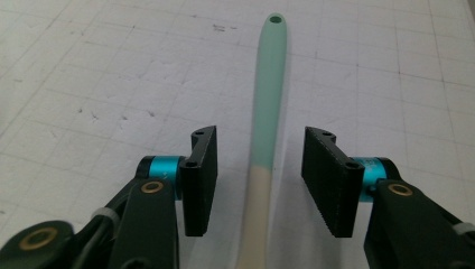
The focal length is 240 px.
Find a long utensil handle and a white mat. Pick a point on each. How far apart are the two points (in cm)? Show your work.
Long utensil handle: pixel (268, 101), depth: about 12.9 cm
White mat: pixel (101, 73), depth: about 14.0 cm
Offset across the image: about 9.7 cm
Depth offset = 14.0 - 12.9 = 1.1 cm
Total distance = sqrt(offset across the image^2 + depth offset^2) = sqrt(9.7^2 + 1.1^2) = 9.8 cm
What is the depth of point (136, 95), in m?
0.13
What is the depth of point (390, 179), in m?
0.07
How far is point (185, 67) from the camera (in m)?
0.14
